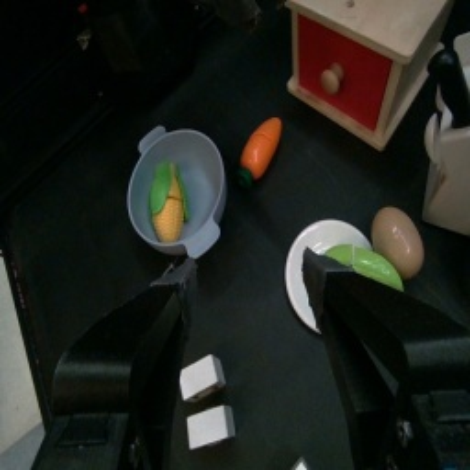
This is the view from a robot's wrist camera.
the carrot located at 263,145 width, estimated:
4 centimetres
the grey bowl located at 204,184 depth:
44 centimetres
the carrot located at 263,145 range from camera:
43 centimetres
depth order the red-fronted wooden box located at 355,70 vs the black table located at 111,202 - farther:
the black table
